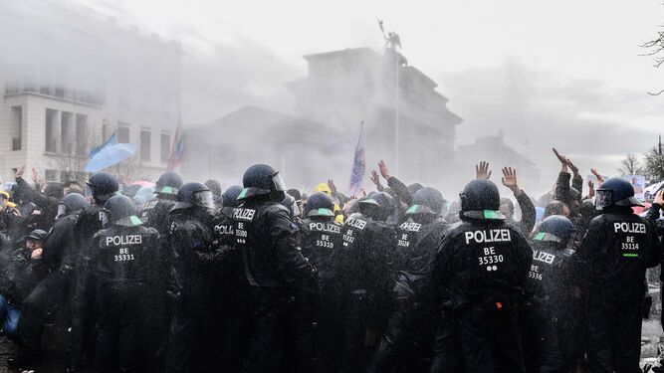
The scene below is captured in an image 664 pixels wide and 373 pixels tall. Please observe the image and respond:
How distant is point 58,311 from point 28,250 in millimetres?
887

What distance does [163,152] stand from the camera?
34.3 m

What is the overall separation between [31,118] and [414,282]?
21597 mm

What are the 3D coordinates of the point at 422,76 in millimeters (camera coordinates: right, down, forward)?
(4843, -5908, 31719)

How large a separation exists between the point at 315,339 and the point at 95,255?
231 centimetres

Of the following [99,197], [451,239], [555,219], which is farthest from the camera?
[99,197]

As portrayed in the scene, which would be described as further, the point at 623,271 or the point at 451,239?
the point at 623,271

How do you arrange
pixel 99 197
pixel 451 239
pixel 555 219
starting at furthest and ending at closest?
pixel 99 197 → pixel 555 219 → pixel 451 239

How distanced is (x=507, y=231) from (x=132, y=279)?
3420 mm

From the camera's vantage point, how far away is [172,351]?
505cm

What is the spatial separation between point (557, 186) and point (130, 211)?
15.3 ft

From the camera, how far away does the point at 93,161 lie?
1039 centimetres

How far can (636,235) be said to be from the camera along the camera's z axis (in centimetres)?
518

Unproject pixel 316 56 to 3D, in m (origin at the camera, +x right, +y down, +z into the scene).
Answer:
(-0.80, -6.52, 29.66)

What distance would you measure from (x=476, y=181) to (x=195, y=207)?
8.21 ft

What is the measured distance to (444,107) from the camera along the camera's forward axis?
42375mm

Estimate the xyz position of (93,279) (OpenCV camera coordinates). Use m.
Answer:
(-2.35, 0.91, 5.83)

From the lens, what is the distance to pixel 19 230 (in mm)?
7789

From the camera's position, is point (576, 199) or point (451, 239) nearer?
point (451, 239)

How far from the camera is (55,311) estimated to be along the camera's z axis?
6.68m

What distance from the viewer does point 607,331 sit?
5.10 m

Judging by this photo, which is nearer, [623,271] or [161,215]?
[623,271]

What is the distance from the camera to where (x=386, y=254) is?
19.1ft
